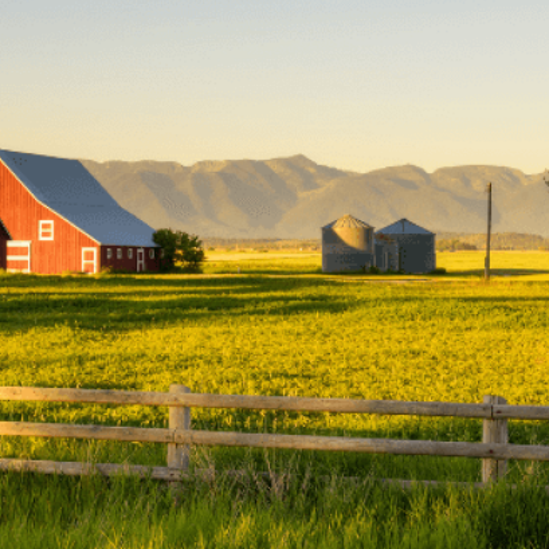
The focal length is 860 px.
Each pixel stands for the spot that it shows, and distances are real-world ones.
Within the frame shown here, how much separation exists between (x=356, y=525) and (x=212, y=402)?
1.87 meters

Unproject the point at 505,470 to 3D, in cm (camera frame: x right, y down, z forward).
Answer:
(206, 174, 786)

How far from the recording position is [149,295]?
139 ft

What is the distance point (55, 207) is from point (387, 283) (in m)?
24.5

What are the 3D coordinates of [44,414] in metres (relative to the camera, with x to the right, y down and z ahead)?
(-3.53, 2.13, 13.43)

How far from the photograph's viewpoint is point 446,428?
12.4m

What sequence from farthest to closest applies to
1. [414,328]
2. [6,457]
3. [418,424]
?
[414,328], [418,424], [6,457]

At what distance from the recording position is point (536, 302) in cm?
4235

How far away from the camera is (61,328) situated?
26832 millimetres

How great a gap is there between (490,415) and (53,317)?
83.7ft

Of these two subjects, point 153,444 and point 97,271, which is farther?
point 97,271

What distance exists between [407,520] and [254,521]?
1376 mm

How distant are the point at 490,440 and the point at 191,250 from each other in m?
63.6

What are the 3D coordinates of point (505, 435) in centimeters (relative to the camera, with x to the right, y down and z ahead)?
(207, 143, 787)

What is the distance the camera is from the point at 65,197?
212 feet

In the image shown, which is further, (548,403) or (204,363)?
(204,363)

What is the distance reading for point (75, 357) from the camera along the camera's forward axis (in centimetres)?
2039

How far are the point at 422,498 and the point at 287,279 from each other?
55.7 metres

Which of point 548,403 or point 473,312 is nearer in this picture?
point 548,403

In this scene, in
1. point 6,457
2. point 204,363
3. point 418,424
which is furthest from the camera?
point 204,363

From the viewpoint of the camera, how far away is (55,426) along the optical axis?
27.2 feet

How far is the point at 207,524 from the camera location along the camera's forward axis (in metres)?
6.68

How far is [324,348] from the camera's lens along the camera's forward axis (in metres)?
22.9
